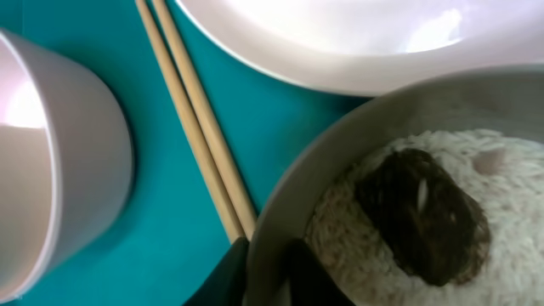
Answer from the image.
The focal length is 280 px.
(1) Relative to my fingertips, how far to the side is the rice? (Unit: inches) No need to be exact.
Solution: Just about 3 inches right.
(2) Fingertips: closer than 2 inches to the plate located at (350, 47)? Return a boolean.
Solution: false
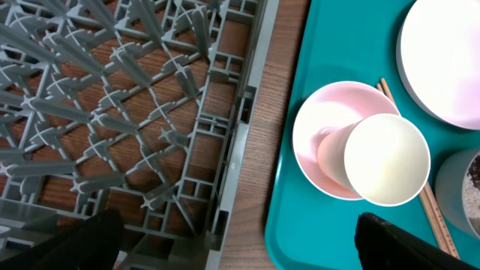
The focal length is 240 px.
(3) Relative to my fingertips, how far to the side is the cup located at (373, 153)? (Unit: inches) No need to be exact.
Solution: Just about 5 inches right.
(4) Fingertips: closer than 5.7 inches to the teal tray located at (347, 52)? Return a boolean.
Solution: false
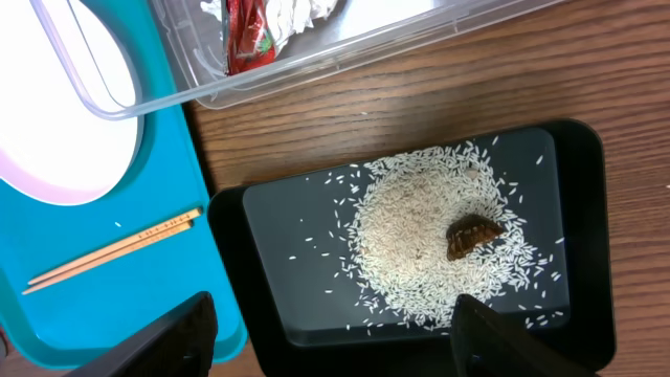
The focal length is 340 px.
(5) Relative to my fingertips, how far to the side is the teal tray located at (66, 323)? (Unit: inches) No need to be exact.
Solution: Just about 12 inches left.
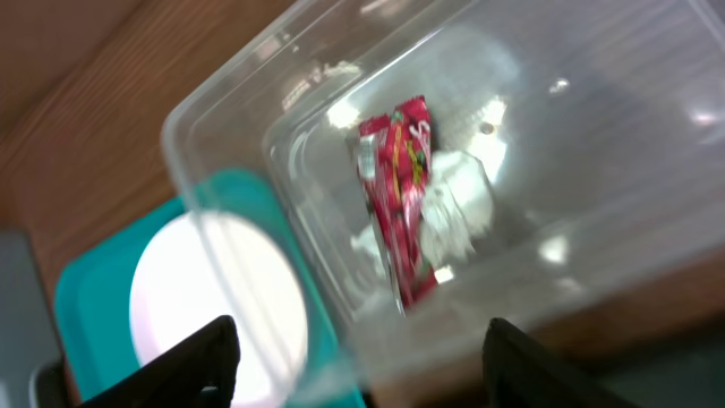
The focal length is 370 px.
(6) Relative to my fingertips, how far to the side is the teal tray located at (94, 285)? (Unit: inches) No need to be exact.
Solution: Just about 11 inches left.
